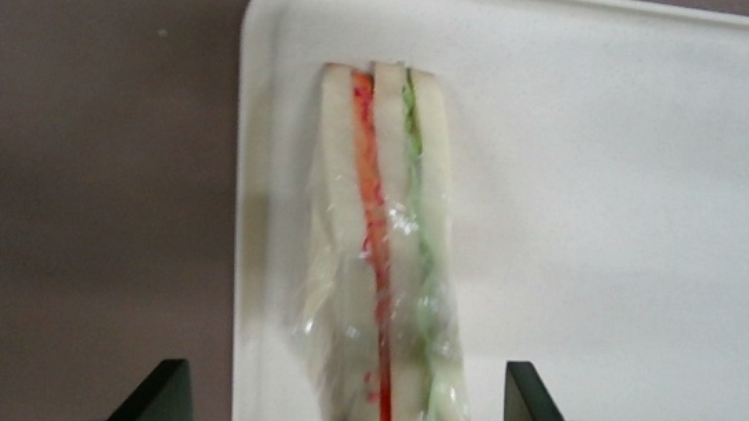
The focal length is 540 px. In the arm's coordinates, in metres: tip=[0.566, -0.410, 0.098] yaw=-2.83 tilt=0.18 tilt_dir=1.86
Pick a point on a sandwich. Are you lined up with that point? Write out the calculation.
Sandwich: at (388, 271)
Spot straight below the gripper: (358, 309)
Gap right in the image ≈ 0.011 m
Gap up in the image ≈ 0.009 m
Image right, in the arm's axes = (cos(yaw), sin(yaw)) = (cos(-2.83), sin(-2.83)) = (-0.952, -0.307)
Image up, in the arm's axes = (-sin(yaw), cos(yaw)) = (0.307, -0.952)
Move = gap right × image right + gap up × image up = 0.011 × (-0.952, -0.307) + 0.009 × (0.307, -0.952) = (-0.008, -0.012) m
New position = tip + move = (0.566, -0.410) + (-0.008, -0.012) = (0.558, -0.422) m
Distance to move = √((-0.008)² + (-0.012)²) = 0.014 m
Lined up (within 0.02 m)? 0.014 < 0.02, so yes
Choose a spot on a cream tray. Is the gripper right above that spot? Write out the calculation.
Cream tray: at (609, 204)
Spot straight below the gripper: (358, 309)
Gap right in the image ≈ 0.115 m
Gap up in the image ≈ 0.017 m
Image right, in the arm's axes = (cos(yaw), sin(yaw)) = (cos(-2.83), sin(-2.83)) = (-0.952, -0.307)
Image up, in the arm's axes = (-sin(yaw), cos(yaw)) = (0.307, -0.952)
Move = gap right × image right + gap up × image up = 0.115 × (-0.952, -0.307) + 0.017 × (0.307, -0.952) = (-0.104, -0.051) m
New position = tip + move = (0.566, -0.410) + (-0.104, -0.051) = (0.462, -0.461) m
Distance to move = √((-0.104)² + (-0.051)²) = 0.116 m
Lined up (within 0.02 m)? 0.116 ≥ 0.02, so no
